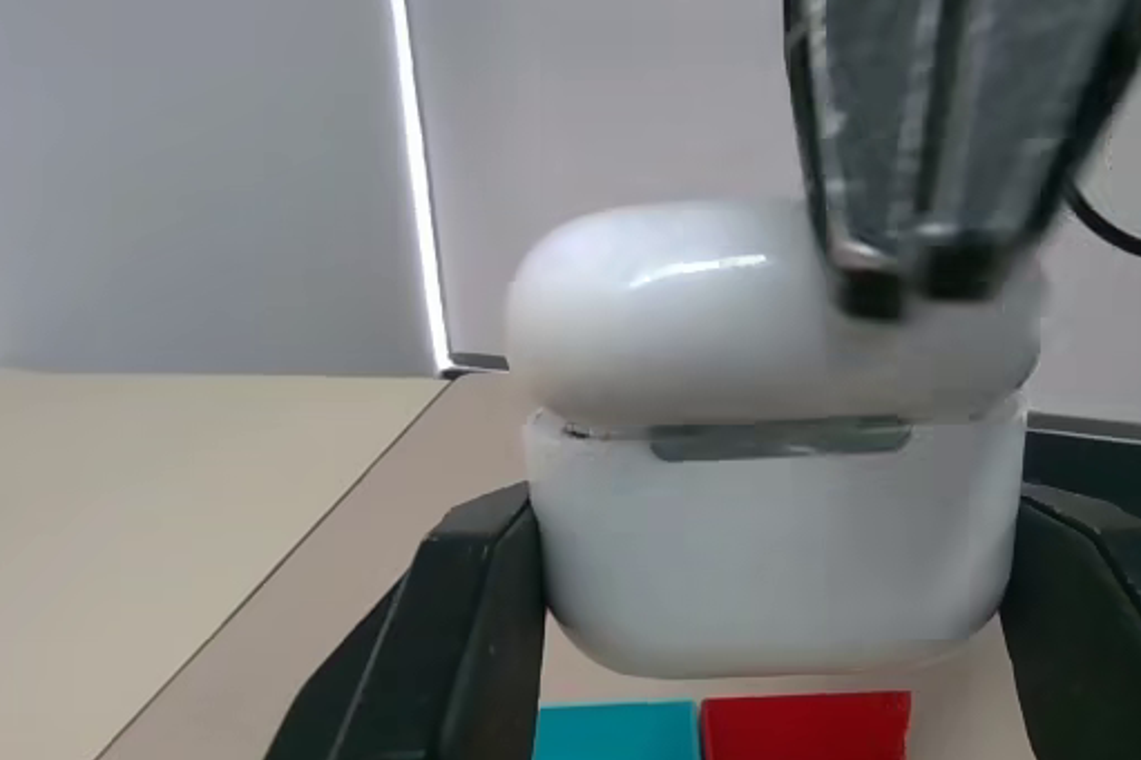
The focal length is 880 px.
How far does the camera sit from the case in centimeters? Answer: The camera is 8.2cm from the case.
Could you tell me whether the case would fit into a gap 8cm wide? Answer: yep
